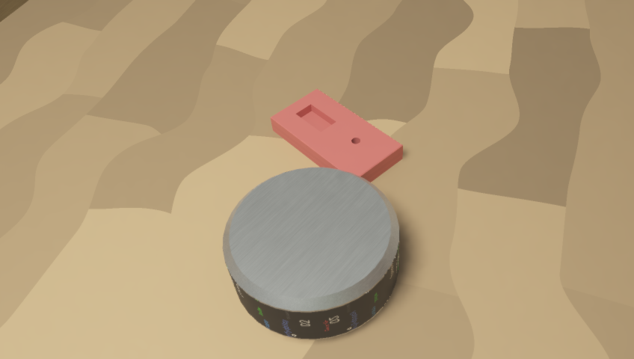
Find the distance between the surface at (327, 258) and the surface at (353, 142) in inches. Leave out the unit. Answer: 4
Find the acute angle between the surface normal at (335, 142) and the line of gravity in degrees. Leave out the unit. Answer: 0
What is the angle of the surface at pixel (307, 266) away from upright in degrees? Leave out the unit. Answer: 90
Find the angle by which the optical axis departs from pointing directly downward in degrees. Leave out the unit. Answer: 43
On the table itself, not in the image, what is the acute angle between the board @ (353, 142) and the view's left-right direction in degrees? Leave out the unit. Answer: 49
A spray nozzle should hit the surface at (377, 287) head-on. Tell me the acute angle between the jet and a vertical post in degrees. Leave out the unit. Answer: 89
